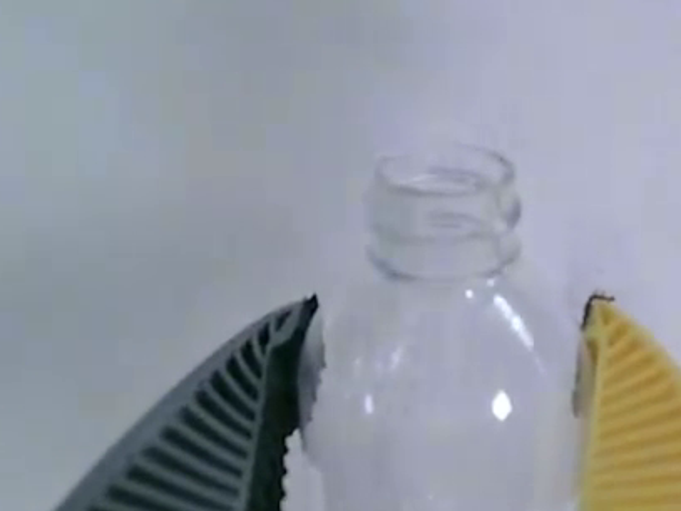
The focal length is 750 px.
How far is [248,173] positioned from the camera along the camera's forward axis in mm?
260

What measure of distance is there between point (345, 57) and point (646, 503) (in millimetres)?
205

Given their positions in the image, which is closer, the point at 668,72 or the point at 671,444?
the point at 671,444

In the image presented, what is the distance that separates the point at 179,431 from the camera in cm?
10.0

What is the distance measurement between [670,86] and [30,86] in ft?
0.729

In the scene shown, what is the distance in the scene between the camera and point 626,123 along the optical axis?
0.246m

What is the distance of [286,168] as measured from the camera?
0.847 feet

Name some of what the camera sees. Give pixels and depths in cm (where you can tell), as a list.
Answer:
- clear bottle [442,221]
- white table [117,54]: 27.2 cm

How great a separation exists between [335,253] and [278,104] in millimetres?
56

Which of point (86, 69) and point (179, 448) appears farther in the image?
point (86, 69)

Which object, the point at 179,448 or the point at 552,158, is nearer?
the point at 179,448

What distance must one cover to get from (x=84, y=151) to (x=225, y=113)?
0.050 m

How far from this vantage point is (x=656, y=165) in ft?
0.796

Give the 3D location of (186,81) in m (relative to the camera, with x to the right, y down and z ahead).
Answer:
(-0.054, -0.061, 0.267)

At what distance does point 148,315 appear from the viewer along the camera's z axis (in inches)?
10.11

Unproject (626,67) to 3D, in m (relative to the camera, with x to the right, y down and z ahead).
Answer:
(0.098, -0.064, 0.249)

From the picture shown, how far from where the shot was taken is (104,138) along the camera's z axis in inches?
10.55

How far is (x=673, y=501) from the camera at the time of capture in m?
0.084
